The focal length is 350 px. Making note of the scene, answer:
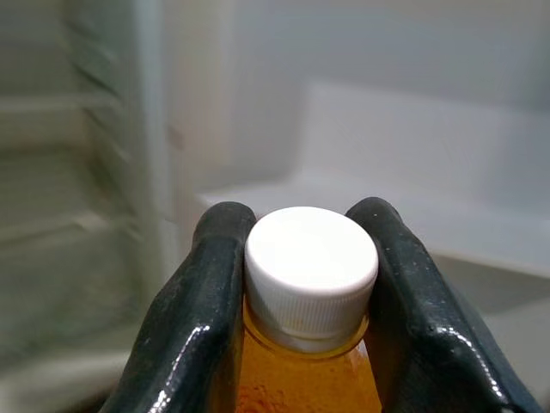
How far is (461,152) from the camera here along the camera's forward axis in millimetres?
281

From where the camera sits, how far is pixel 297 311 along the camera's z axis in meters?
0.065

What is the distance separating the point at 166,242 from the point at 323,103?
282 millimetres

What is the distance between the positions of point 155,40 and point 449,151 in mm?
278

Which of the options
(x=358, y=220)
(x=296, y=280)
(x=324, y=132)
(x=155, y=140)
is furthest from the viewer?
(x=155, y=140)

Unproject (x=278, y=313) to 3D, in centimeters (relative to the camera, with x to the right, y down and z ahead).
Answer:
(0.1, 2.1, 6.7)

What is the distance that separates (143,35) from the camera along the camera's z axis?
327 mm

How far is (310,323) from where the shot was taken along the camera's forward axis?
6.6 cm

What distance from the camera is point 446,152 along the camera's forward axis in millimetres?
284

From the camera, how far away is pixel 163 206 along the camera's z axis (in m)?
0.426

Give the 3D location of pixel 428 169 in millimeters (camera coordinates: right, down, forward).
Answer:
(132, -30, 294)

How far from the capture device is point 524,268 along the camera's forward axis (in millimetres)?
251

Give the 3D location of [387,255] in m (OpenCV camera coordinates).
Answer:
(0.023, 0.011, 0.071)

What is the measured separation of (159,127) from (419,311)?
36.6 cm

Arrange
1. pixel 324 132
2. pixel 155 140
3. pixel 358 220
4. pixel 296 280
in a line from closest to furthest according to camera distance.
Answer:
pixel 296 280 < pixel 358 220 < pixel 324 132 < pixel 155 140

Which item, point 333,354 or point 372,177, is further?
point 372,177

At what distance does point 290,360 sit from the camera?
0.073 meters

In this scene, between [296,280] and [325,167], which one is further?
[325,167]

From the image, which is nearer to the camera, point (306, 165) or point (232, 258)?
point (232, 258)

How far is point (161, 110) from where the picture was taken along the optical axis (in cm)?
36.0

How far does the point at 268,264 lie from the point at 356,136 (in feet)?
0.828
